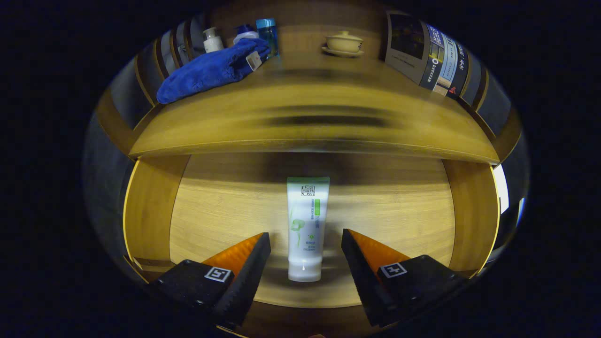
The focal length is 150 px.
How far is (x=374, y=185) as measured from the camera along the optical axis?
0.698ft

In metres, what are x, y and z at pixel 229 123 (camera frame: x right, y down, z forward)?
(-0.058, -0.045, 0.100)

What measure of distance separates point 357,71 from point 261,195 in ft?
0.793

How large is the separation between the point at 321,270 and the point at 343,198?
0.118 m

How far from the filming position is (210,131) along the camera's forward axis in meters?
0.098

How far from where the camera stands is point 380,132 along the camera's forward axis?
0.294ft

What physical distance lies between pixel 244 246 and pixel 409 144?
0.512ft

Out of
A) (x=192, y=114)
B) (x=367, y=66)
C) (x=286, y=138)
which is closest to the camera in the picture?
(x=286, y=138)

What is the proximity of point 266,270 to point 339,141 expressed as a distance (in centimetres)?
19.7

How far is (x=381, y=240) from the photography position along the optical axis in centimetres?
17.5

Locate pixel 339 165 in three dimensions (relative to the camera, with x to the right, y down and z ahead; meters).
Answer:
(0.052, -0.018, 0.232)

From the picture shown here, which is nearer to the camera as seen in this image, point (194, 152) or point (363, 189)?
point (194, 152)

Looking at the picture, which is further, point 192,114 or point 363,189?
point 363,189

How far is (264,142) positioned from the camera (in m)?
0.091

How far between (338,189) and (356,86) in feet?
0.504

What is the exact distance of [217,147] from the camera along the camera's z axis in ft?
0.310

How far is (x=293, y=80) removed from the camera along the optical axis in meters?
0.134

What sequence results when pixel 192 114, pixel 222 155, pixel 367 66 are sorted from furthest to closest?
1. pixel 222 155
2. pixel 367 66
3. pixel 192 114

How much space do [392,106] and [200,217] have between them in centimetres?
29.9

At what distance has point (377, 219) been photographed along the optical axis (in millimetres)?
189

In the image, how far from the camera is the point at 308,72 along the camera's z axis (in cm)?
14.6

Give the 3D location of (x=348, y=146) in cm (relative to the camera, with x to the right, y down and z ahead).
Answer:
(2.6, -2.0, 8.9)

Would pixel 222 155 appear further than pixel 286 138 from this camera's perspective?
Yes
